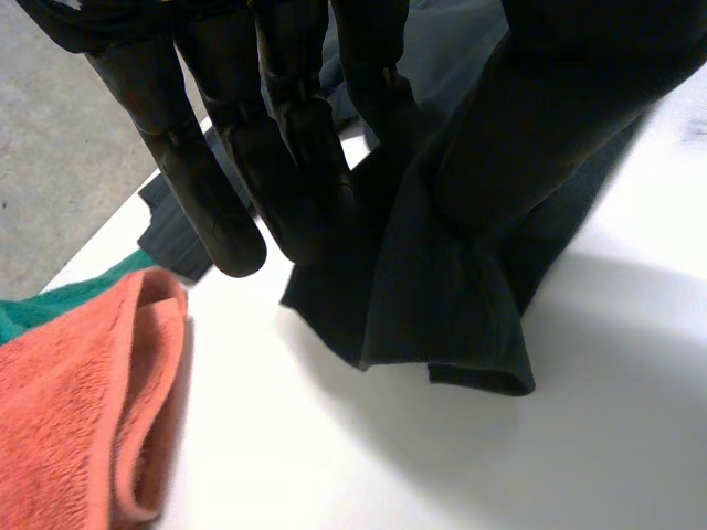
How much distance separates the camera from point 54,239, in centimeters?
58.8 cm

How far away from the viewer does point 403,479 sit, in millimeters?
191 mm

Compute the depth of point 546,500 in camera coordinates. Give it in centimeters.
16.4 cm

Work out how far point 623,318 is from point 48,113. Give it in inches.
26.5 in

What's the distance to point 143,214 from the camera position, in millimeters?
557 mm

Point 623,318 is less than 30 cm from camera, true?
Yes

